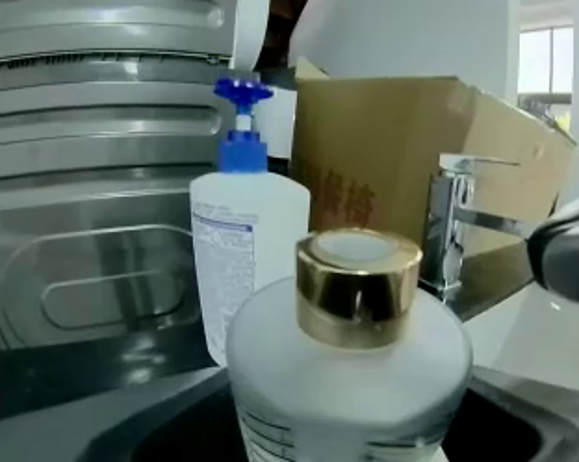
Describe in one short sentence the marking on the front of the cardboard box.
It has reddish printed characters on its brown surface.
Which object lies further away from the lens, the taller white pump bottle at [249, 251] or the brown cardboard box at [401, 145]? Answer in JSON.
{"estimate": "brown cardboard box"}
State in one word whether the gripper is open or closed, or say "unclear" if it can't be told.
Open
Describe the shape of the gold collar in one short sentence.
It is a short, round cylinder with a circular opening on top.
